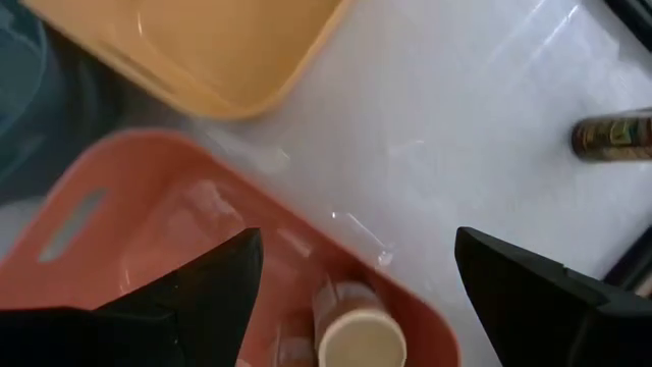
If an object at the centre and the yellow bin at pixel x=218, y=54 were listed from left to right, would the yellow bin at pixel x=218, y=54 be listed before or after the centre object?
=> Before
For the longest reach from an image edge to the yellow bin at pixel x=218, y=54, should the arm enter from the left or right edge?
=> Right
